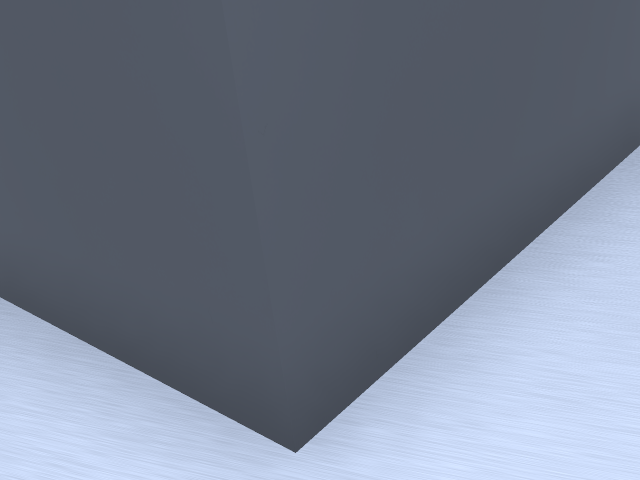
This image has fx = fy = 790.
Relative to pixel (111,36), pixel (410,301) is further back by 5.6 centimeters.
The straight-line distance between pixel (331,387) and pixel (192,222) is 6.3 centimeters.
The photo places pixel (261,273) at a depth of 19.6 centimeters.
